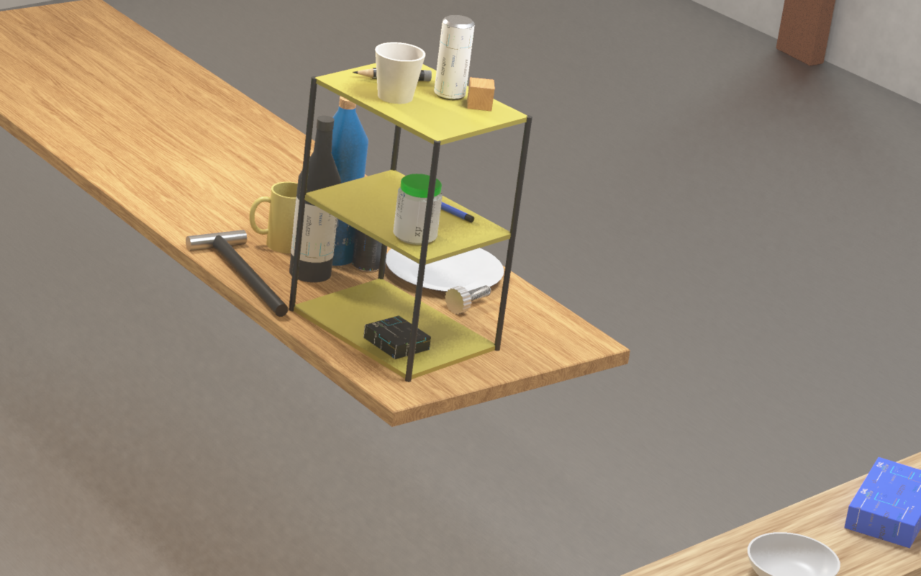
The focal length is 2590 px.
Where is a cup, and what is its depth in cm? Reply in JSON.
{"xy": [398, 71], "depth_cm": 423.3}
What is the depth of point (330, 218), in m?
4.58
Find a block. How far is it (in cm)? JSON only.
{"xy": [481, 94], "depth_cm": 427.3}
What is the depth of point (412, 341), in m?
4.30
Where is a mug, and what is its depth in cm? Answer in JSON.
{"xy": [278, 216], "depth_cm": 469.4}
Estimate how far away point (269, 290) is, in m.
4.52
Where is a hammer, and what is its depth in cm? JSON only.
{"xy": [238, 263], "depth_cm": 460.8}
